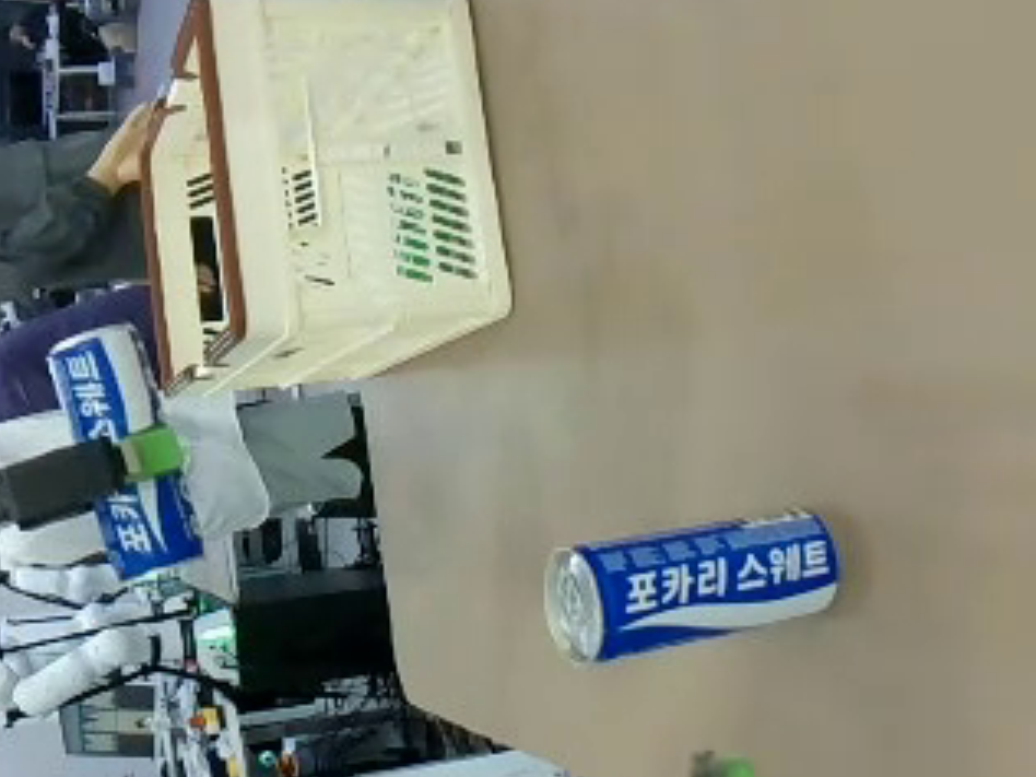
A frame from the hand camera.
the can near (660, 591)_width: 2 inches
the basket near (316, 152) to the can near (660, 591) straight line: 17 inches
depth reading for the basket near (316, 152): 31 inches
